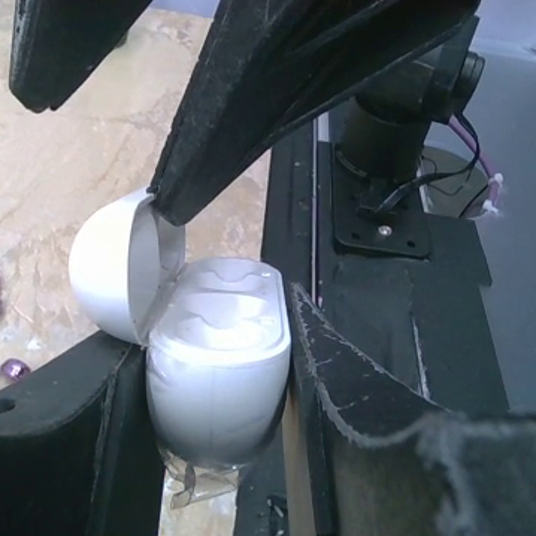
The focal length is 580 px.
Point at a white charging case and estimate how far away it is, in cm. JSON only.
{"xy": [209, 317], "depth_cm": 11.1}
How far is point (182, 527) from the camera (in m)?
0.27
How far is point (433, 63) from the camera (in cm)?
37.1
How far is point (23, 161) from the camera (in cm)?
43.4
